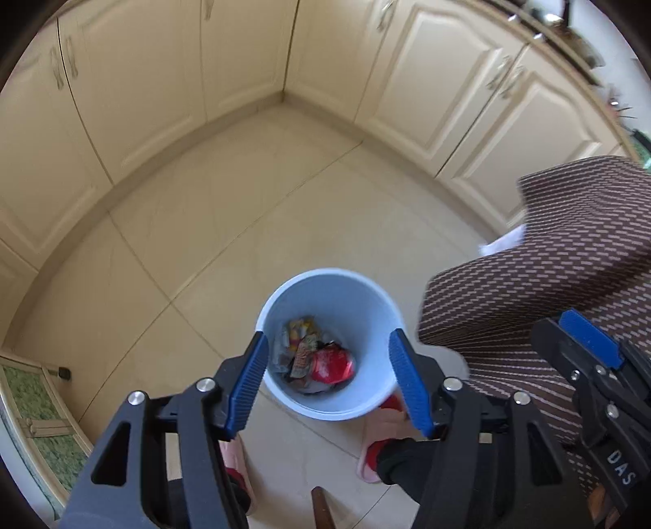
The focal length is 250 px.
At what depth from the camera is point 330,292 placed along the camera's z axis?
459mm

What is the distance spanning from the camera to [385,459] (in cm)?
37.8

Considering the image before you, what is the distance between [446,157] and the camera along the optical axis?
2.515 ft

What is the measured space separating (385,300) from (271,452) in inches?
18.10

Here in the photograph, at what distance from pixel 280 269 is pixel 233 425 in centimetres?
62.5

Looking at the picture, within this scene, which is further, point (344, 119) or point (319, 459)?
point (344, 119)

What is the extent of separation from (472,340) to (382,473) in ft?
1.023

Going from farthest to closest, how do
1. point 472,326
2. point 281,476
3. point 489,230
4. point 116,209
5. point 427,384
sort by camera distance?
point 489,230, point 116,209, point 281,476, point 472,326, point 427,384

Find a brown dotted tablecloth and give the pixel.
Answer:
(550, 261)

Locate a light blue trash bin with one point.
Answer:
[326, 281]

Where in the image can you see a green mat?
(29, 407)

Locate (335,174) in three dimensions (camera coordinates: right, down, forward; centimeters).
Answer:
(2.7, -35.5, 86.8)

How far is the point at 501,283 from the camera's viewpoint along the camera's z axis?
0.264 m

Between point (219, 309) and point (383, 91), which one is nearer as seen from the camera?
point (219, 309)

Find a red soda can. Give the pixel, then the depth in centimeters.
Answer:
(330, 367), 52.1 centimeters

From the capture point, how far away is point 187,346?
1.778 ft

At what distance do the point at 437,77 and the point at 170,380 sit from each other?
116.0 cm

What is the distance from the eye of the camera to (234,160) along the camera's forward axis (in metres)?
0.806

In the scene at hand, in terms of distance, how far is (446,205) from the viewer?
93.5 centimetres

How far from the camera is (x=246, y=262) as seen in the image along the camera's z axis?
667mm

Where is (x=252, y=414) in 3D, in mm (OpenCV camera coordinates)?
(-182, 343, 512)
